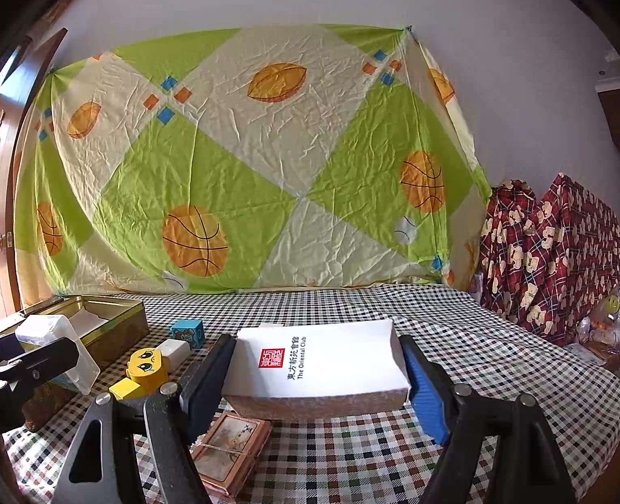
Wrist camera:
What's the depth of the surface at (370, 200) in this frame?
Roughly 54.8 cm
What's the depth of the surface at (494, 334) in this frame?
Roughly 28.9 cm
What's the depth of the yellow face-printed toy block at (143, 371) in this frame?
Roughly 17.8 cm
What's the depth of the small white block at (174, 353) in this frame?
Roughly 24.2 cm
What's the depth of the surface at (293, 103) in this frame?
Roughly 50.4 cm
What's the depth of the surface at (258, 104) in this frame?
Roughly 49.1 cm
